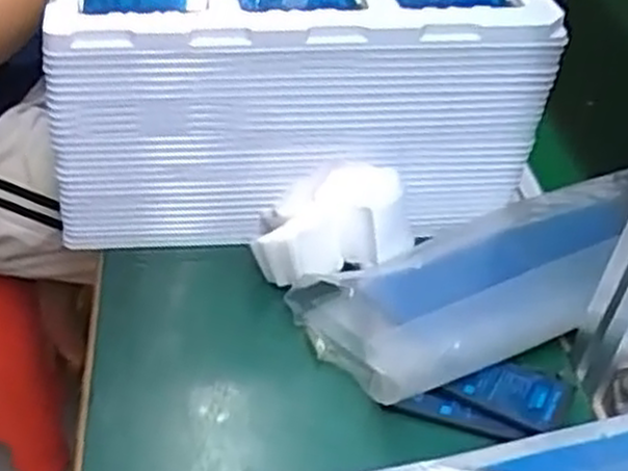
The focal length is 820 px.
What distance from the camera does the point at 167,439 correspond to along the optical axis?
446 mm

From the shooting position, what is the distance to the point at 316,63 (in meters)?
0.499

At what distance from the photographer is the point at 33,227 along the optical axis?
0.854 meters

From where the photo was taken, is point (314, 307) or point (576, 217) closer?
point (314, 307)

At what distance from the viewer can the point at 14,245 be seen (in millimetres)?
873

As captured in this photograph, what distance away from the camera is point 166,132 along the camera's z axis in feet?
1.685

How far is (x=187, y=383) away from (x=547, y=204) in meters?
0.284

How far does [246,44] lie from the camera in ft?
1.584

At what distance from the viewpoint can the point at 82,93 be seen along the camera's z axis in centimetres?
48.7

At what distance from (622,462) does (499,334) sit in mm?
93

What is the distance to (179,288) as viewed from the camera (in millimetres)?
564

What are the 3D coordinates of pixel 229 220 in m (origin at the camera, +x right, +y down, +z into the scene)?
(-0.059, -0.009, 0.561)

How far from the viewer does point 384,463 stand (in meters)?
0.428

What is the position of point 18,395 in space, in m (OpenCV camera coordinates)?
(-0.451, 0.243, 1.197)

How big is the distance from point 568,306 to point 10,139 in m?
0.600

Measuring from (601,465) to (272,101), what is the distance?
274 mm

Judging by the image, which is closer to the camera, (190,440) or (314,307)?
(190,440)

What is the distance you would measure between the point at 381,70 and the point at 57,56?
0.192 m

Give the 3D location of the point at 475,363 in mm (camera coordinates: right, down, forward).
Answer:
(89, 73, 477)

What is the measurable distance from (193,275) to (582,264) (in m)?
0.250

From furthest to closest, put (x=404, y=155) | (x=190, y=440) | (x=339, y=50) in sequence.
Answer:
(x=404, y=155) > (x=339, y=50) > (x=190, y=440)

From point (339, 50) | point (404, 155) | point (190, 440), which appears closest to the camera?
point (190, 440)
